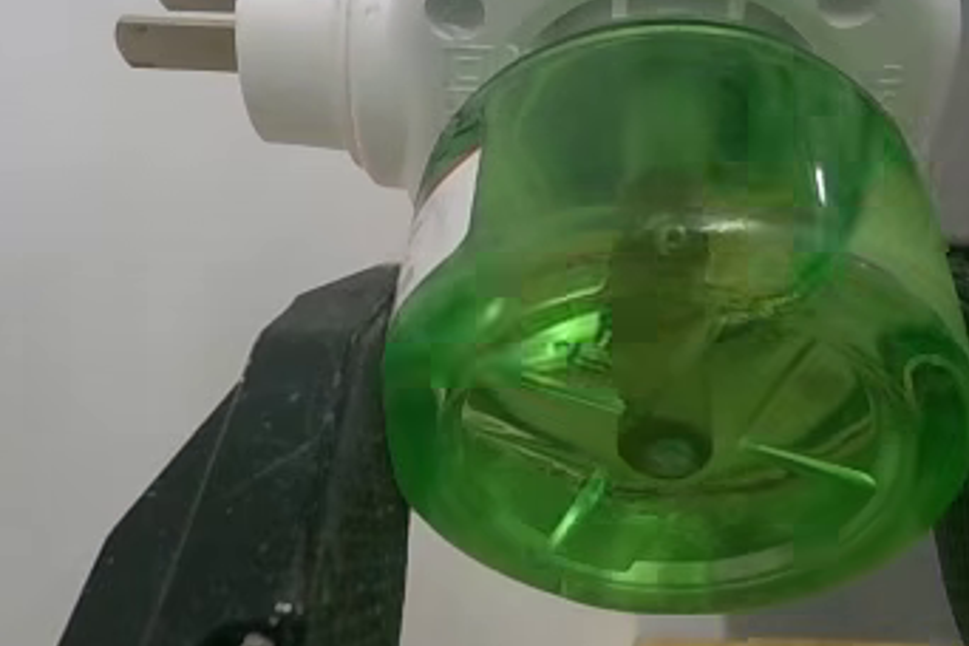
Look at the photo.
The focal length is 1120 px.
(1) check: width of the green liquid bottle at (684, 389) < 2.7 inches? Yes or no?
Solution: yes
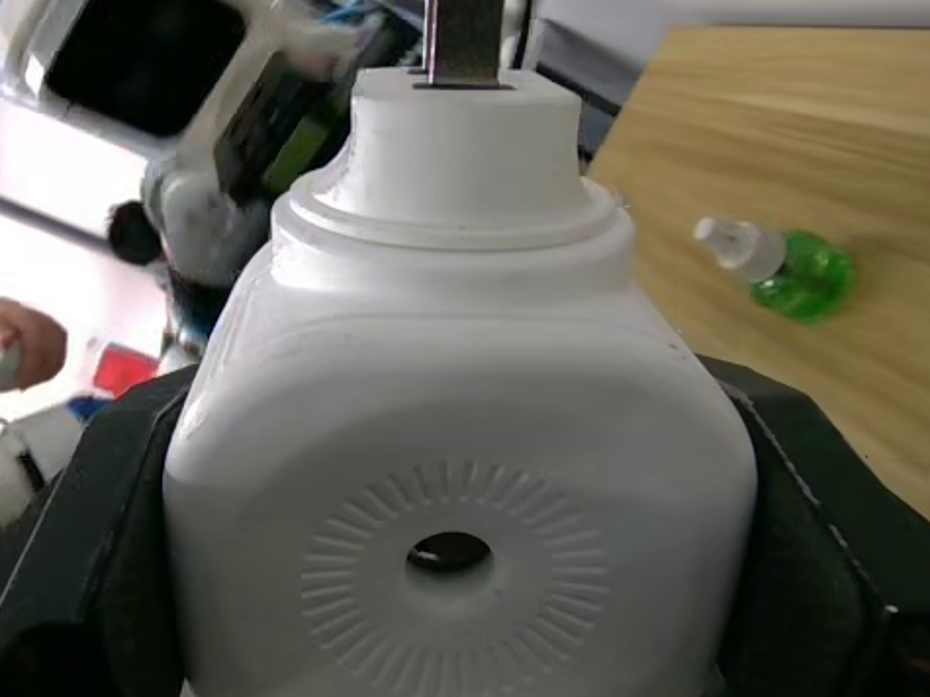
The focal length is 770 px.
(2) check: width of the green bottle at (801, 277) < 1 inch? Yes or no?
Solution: no
